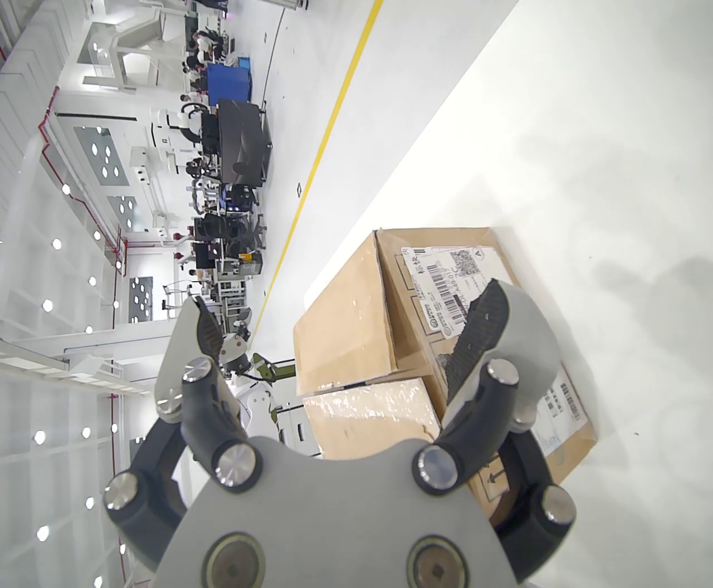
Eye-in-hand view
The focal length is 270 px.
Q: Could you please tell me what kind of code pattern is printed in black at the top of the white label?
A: A square QR-style code
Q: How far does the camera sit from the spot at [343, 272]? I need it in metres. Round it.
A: 0.3 m.
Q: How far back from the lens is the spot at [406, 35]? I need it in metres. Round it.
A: 1.2 m.
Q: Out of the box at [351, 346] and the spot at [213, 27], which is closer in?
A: The box at [351, 346].
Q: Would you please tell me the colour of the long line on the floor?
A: The long line on the floor is yellow.
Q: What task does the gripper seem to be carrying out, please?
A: Reaching for or grasping a cardboard box
